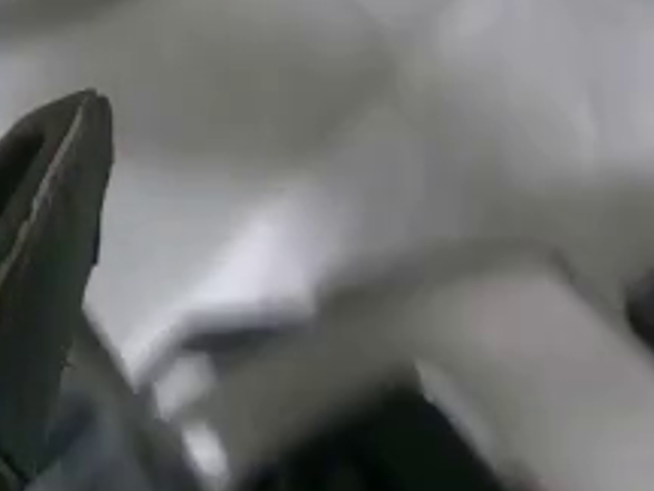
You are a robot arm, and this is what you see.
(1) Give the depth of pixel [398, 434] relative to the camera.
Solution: 52.6 cm
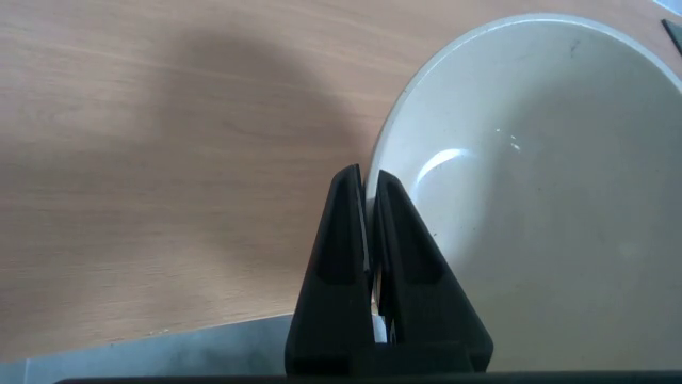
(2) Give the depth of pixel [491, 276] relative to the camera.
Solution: 16.2 cm
